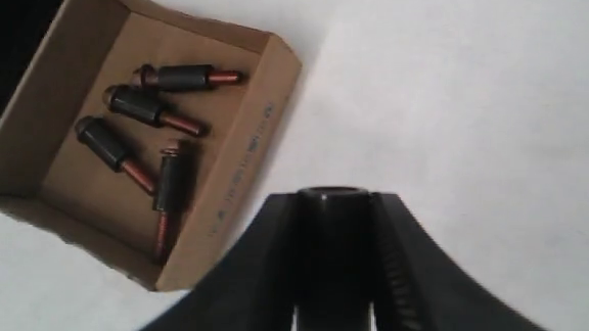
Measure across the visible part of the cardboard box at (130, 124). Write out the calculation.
True size ≈ 15.1 cm
Endpoints: (23, 76), (253, 179)
Size in pixels = √((253 - 23)² + (179 - 76)²) = 252 px
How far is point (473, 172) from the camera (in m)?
0.274
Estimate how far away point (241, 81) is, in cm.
31.6
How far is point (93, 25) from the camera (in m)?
0.334
